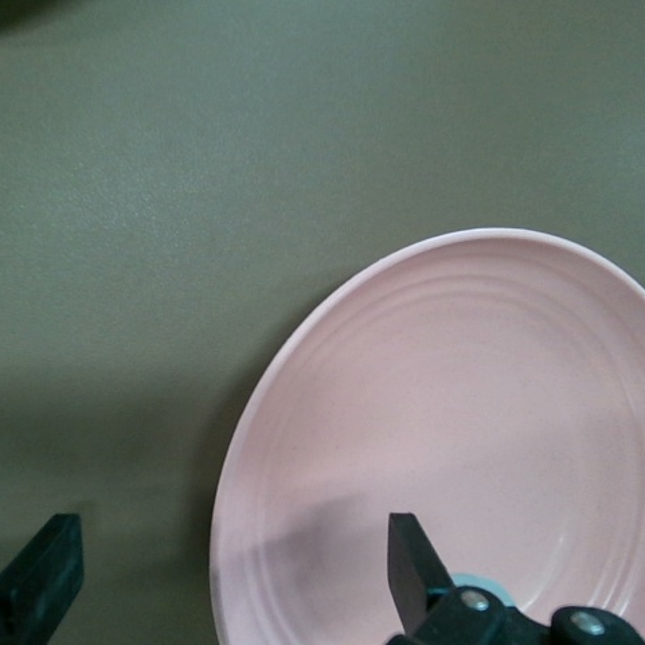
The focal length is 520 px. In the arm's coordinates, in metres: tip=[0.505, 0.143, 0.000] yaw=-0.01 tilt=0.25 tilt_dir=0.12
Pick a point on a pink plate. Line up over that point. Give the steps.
Pink plate: at (493, 386)
Spot straight below the gripper: (236, 525)
Gap right in the image ≈ 0.103 m
Gap up in the image ≈ 0.037 m
Image right, in the arm's axes = (cos(yaw), sin(yaw)) = (cos(-0.01), sin(-0.01)) = (1.000, -0.010)
Image up, in the arm's axes = (-sin(yaw), cos(yaw)) = (0.010, 1.000)
Move = gap right × image right + gap up × image up = 0.103 × (1.000, -0.010) + 0.037 × (0.010, 1.000) = (0.103, 0.036) m
Goal = tip + move = (0.505, 0.143) + (0.103, 0.036) = (0.608, 0.179) m
Length of the move = √(0.103² + 0.036²) = 0.109 m
Lined up to begin with (within 0.02 m)? 0.109 ≥ 0.02, so no
